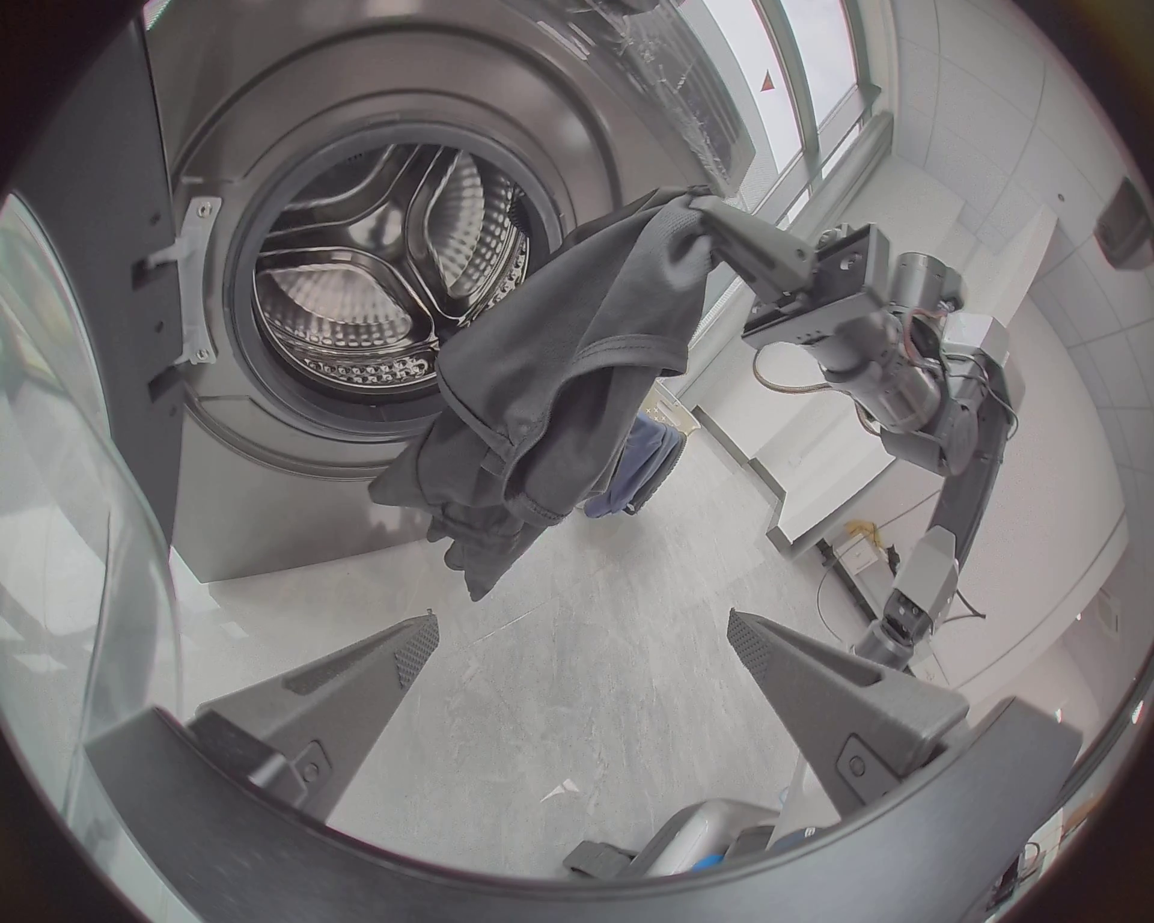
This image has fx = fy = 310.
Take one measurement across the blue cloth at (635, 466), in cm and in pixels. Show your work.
Real span ≈ 27.0 cm
Opposite edges: (608, 514), (661, 423)
Span in pixels = √((661 - 608)² + (514 - 423)²) = 105 px
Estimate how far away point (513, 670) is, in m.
0.507
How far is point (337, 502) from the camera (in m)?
0.359
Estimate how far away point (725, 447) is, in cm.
230.3
